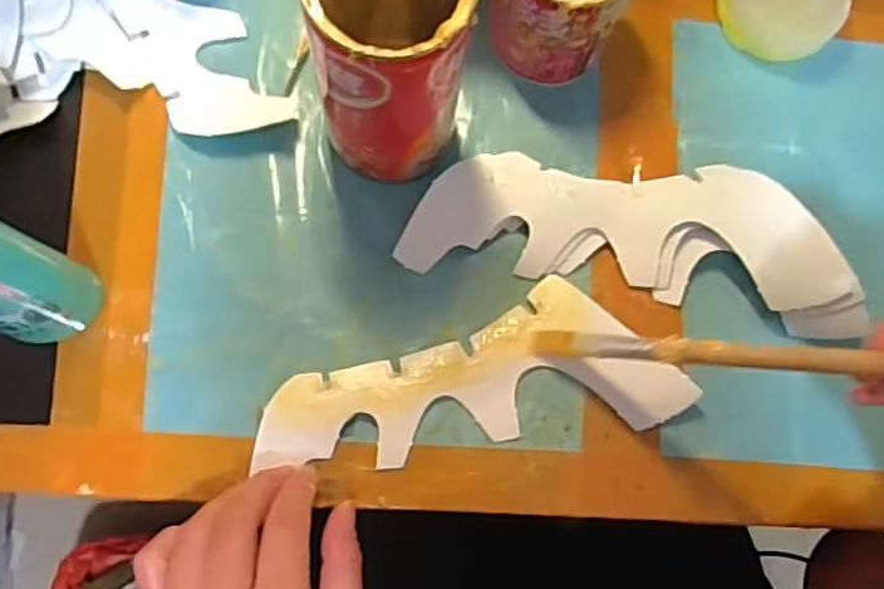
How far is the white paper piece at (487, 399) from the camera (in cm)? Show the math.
Opposite edges: (250, 459), (700, 390)
Physical size: about 23.2 cm
Size in the image = sqrt((700 - 250)^2 + (459 - 390)^2) = 455 px
Focal length: about 700 px
Distance from the camera = focal length * physical size / size in the image = 700 * 23.2 / 455 = 35.7 cm
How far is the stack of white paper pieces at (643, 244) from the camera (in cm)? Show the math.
Opposite edges: (412, 211), (864, 292)
Physical size: about 23.9 cm
Size in the image = sqrt((864 - 412)^2 + (292 - 211)^2) = 459 px
Distance from the camera = focal length * physical size / size in the image = 700 * 23.9 / 459 = 36.4 cm
